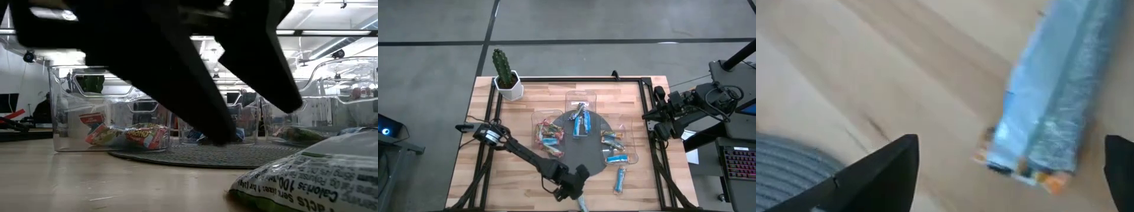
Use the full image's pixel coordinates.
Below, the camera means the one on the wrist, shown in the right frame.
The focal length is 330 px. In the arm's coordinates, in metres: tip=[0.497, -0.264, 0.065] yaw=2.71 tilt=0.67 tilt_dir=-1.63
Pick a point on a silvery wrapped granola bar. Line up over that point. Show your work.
Silvery wrapped granola bar: at (1060, 99)
Going straight down, the gripper lands at: (1018, 152)
Offset right in the image ≈ 0.016 m
Offset up in the image ≈ 0.018 m
Image right, in the arm's axes = (cos(yaw), sin(yaw)) = (cos(2.71), sin(2.71)) = (-0.908, 0.418)
Image up, in the arm's axes = (-sin(yaw), cos(yaw)) = (-0.418, -0.908)
Move = offset right · image right + offset up · image up = 0.016 · (-0.908, 0.418) + 0.018 · (-0.418, -0.908) = (-0.022, -0.010) m
New position = tip + move = (0.497, -0.264) + (-0.022, -0.010) = (0.475, -0.274) m
Distance to move = √((-0.022)² + (-0.010)²) = 0.024 m
Lined up before the move (within 0.02 m)? 0.024 ≥ 0.02, so no
